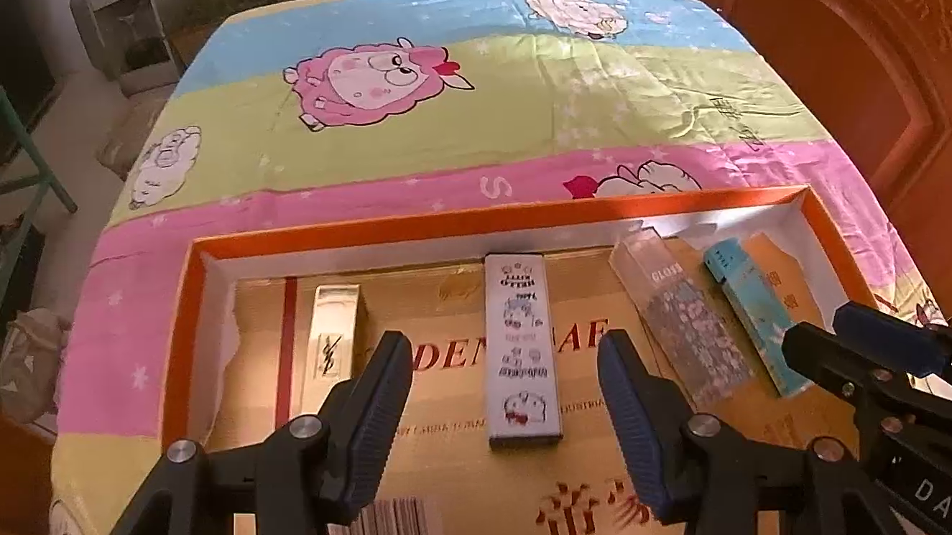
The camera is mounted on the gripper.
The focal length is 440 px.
Sorting the image centre and the teal box at column 750, row 314 by x ascending, which comes first, the centre or the object? Answer: the centre
In a per-half count of items, which half's total, left or right, does the gold box at column 333, row 342 add to? Answer: left
As a diptych made by cutting this image in two, which panel omits the part of the teal box at column 750, row 314, right or left? Answer: left
With columns numbered from the right edge, is the column shift that would bring the gold box at column 333, row 342 to the centre negative or positive? Answer: negative
